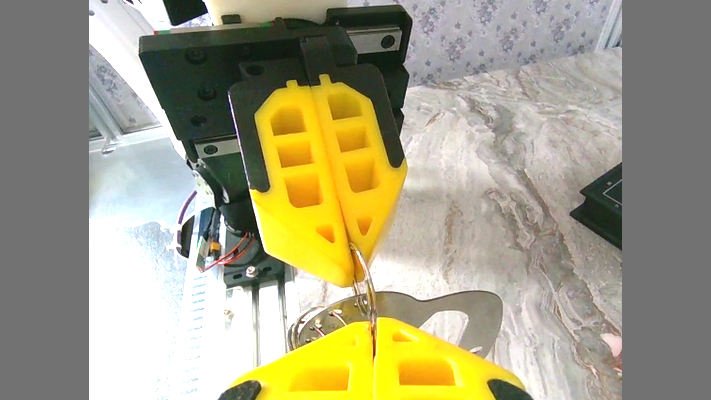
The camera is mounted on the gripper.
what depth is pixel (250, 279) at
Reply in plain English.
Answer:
Estimated at 42.7 centimeters.
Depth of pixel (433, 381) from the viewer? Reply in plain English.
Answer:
Estimated at 7.3 centimeters.
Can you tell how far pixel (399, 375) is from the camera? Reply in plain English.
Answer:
Estimated at 7.0 centimeters.
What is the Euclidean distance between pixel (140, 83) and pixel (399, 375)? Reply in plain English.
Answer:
That's roughly 40.5 centimeters.
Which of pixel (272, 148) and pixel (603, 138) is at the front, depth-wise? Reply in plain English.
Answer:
Pixel (272, 148), by the look of it.
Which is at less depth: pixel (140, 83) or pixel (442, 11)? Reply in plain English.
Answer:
Pixel (140, 83) is nearer the lens.
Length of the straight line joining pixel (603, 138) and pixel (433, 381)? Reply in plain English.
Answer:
approx 60.2 centimeters
